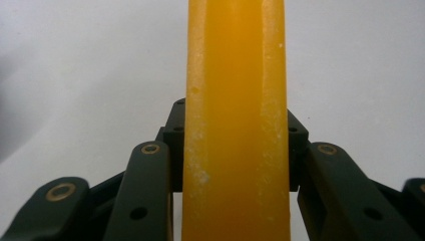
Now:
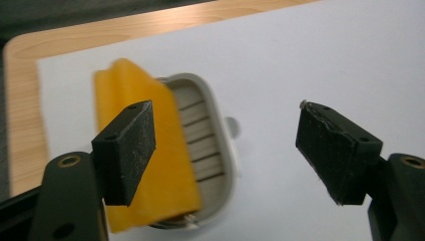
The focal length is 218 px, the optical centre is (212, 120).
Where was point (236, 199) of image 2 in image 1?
[26, 123]
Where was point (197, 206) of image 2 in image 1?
out of view
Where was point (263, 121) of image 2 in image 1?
[49, 17]
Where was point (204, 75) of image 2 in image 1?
out of view
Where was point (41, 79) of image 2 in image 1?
out of view
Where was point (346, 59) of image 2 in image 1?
out of view
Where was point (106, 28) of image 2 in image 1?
out of view
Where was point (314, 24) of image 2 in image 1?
out of view
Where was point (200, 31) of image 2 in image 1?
out of view
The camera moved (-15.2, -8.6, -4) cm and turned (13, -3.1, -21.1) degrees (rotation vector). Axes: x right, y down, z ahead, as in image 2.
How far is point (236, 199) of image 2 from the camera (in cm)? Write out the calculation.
Match in image 1: (26, 123)
Lens distortion: small
Without the rotation = (26, 123) rotated by (-13, 3.1, 21.1) degrees = (48, 108)
Disparity in x = 48 - 236 = -188 px
Pixels from centre = 48 - 212 = -164 px
Depth = (focal length · move right - pixels from centre · move ahead) / disparity = (218 · (-15.2) - (-164) · (-4)) / (-188) = (-3313.6 - 656) / (-188) = -3969.6 / (-188) = 21.1 cm
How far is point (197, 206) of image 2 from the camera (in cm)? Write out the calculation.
Match in image 1: out of view, so can't triangulate
Estimated depth ≈ 16.2 cm
